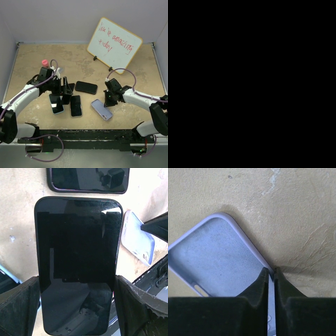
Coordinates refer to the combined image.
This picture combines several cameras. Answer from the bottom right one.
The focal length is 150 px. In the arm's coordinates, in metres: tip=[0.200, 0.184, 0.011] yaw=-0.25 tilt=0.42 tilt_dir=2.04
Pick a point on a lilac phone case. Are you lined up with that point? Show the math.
Lilac phone case: pixel (216, 259)
Going straight down, the gripper lands at: (272, 267)
Error right in the image ≈ -0.060 m
Error up in the image ≈ 0.002 m
Image right, in the arm's axes = (cos(yaw), sin(yaw)) = (cos(-0.25), sin(-0.25)) = (0.969, -0.247)
Image up, in the arm's axes = (-sin(yaw), cos(yaw)) = (0.247, 0.969)
Move = error right * image right + error up * image up = -0.060 * (0.969, -0.247) + 0.002 * (0.247, 0.969) = (-0.058, 0.017) m
Target = tip + move = (0.200, 0.184) + (-0.058, 0.017) = (0.142, 0.201) m
Distance to move = sqrt((-0.058)^2 + 0.017^2) = 0.060 m
Lined up (within 0.02 m)? 0.060 >= 0.02, so no
